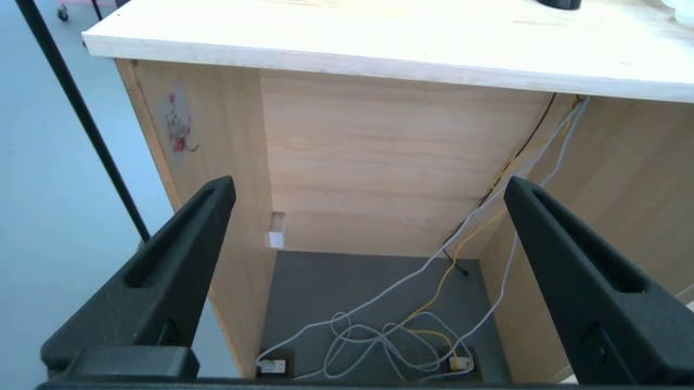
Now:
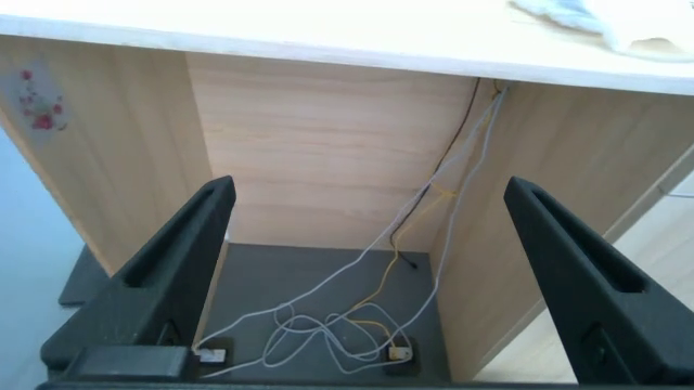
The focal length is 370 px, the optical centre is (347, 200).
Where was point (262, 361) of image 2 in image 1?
[324, 372]
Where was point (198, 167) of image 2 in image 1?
[262, 176]
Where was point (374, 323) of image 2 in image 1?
[434, 333]
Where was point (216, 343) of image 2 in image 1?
[277, 354]
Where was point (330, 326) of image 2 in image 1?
[388, 336]
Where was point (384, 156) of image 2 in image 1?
[448, 164]
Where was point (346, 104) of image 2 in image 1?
[417, 113]
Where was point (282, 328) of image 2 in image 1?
[340, 338]
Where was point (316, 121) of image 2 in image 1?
[383, 130]
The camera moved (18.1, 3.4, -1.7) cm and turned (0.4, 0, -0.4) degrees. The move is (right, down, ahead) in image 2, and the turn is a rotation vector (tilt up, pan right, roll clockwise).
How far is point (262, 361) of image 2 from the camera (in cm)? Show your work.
Same point in image 1: (324, 372)
Lens distortion: small
With the camera's turn undone = (324, 372) rotated by (-0.4, 0, 0.4) degrees = (323, 375)
Parallax in x = 323 − 262 = 61 px
Pixels from centre = 323 − 347 = -24 px
Depth = (focal length × move right − pixels from centre × move ahead) / parallax = (370 × 18.1 − (-24) × (-1.7)) / 61 = (6697 − 40.8) / 61 = 6656.2 / 61 = 109.1 cm
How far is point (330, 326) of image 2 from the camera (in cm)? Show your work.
Same point in image 1: (388, 336)
Lens distortion: small
With the camera's turn undone = (388, 336) rotated by (-0.4, 0, 0.4) degrees = (387, 339)
Parallax in x = 387 − 330 = 57 px
Pixels from centre = 387 − 347 = 40 px
Depth = (focal length × move right − pixels from centre × move ahead) / parallax = (370 × 18.1 − 40 × (-1.7)) / 57 = (6697 − (-68)) / 57 = 6765 / 57 = 118.7 cm
